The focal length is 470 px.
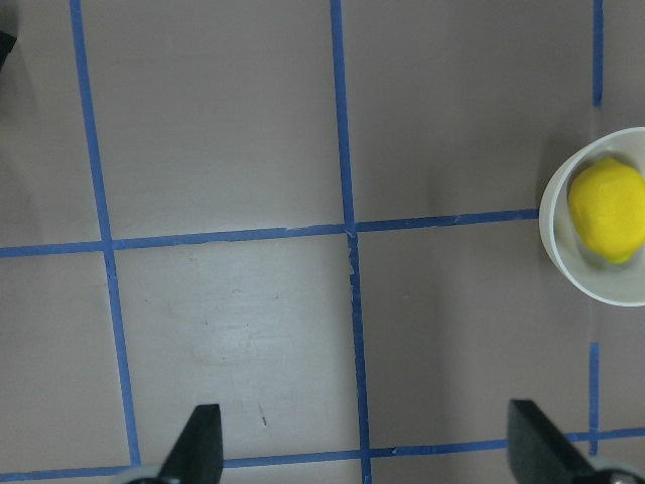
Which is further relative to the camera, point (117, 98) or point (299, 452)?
point (299, 452)

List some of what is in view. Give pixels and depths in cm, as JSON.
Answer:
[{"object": "lemon", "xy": [608, 207], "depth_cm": 40.2}]

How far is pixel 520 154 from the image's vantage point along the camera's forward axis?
45.2 centimetres

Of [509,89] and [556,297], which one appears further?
[556,297]

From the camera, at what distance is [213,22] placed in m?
0.433

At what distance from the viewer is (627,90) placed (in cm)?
44.4

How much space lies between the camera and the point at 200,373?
0.481m

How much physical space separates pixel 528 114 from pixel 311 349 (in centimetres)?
31.3

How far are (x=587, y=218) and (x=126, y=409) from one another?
0.485m

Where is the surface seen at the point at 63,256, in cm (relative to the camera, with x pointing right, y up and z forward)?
(-25.9, -1.3, 46.2)

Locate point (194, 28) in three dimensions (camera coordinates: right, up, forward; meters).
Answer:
(-0.122, 0.200, 0.434)

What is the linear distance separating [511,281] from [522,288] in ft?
0.045

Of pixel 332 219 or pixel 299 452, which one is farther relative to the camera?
pixel 299 452

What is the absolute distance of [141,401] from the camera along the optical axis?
48.5 cm

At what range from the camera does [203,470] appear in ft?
0.409

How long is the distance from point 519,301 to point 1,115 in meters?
0.537

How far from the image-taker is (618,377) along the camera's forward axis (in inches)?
19.07

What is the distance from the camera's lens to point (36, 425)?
48.7 cm
